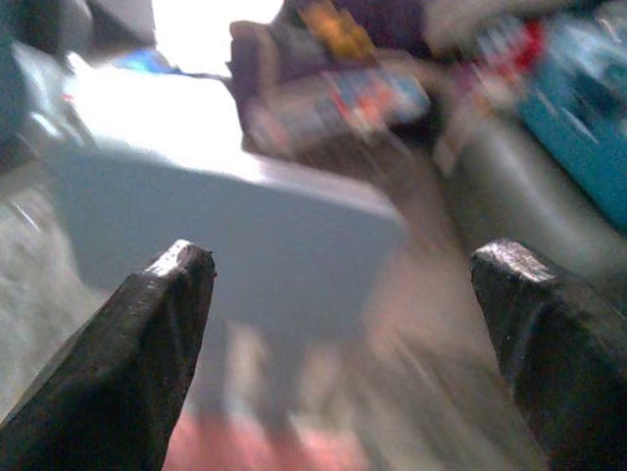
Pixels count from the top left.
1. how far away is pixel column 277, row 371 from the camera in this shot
Its depth is about 44 centimetres.
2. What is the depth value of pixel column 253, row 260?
Around 38 centimetres.
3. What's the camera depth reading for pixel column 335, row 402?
Estimated at 82 centimetres.
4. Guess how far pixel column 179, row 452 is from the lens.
About 40 centimetres.
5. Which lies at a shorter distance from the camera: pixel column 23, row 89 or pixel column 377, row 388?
The closer one is pixel column 23, row 89.
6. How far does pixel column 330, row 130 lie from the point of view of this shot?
Roughly 129 centimetres.
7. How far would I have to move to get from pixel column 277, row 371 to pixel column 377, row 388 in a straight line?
Best guess: 49 centimetres.
